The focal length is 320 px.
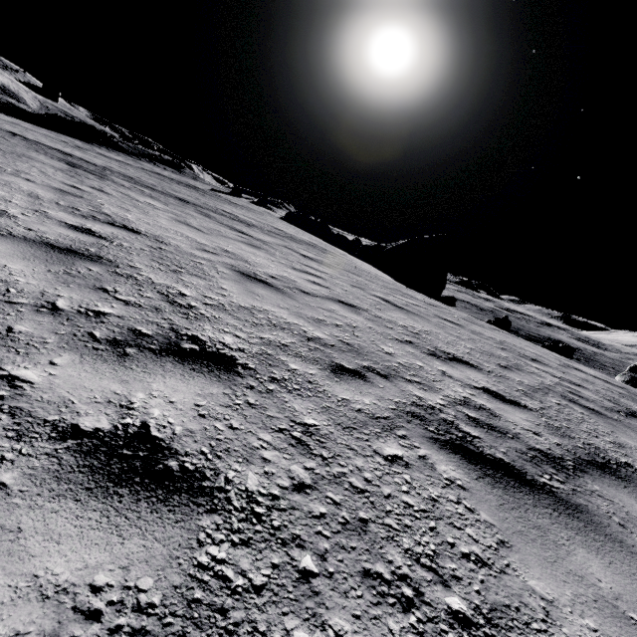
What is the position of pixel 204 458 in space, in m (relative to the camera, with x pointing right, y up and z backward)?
(-0.53, -0.65, -1.47)

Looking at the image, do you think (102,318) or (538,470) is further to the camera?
(538,470)

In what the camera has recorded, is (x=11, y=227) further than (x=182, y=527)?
Yes

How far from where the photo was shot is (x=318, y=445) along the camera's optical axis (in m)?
1.86

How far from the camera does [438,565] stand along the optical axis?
4.58 ft

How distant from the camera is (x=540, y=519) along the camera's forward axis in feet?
6.52

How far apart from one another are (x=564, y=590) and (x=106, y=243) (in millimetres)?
5154

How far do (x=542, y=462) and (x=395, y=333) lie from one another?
2727 millimetres

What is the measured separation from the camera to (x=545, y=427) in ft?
11.8

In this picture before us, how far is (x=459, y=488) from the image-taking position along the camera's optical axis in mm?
1975

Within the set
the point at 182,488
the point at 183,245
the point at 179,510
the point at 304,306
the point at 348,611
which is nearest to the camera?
the point at 348,611

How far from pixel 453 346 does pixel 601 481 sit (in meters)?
3.17

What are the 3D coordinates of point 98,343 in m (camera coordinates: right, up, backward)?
(-1.38, -0.16, -1.99)

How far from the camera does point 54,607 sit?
84 centimetres

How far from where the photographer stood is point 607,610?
1510 millimetres

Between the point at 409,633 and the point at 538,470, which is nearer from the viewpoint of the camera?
the point at 409,633

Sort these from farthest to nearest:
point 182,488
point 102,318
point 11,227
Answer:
point 11,227, point 102,318, point 182,488

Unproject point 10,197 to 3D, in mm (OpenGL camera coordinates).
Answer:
(-4254, 1670, -4398)

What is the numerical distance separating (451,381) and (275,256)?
5.93m

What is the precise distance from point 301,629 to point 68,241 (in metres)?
4.21

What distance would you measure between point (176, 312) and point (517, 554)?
2.91 metres

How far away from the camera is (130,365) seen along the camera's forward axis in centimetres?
191

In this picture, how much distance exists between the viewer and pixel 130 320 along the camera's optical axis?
2.42 meters
